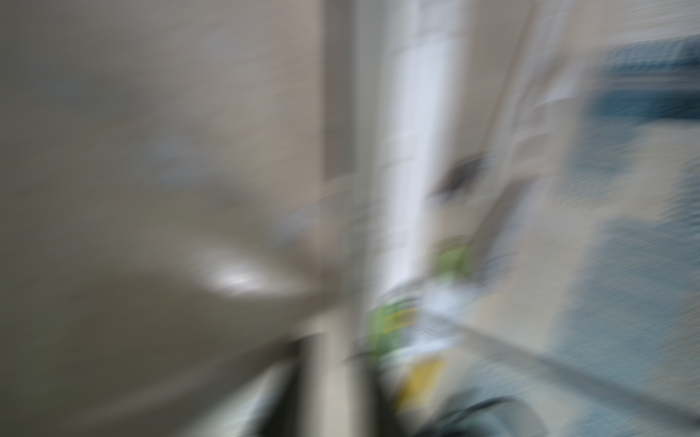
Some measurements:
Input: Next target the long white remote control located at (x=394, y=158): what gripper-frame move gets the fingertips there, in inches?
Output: Head 0.7 inches right, 2.7 inches up and 0.2 inches forward.
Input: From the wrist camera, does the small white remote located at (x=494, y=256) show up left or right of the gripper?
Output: Looks like right.
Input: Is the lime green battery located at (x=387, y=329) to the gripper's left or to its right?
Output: That's right.
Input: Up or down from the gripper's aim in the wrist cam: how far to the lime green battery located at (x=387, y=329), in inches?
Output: You need 0.3 inches up.
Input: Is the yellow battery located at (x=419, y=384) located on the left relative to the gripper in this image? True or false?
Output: false
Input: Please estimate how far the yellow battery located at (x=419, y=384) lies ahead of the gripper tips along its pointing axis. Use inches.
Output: 2.7 inches forward.
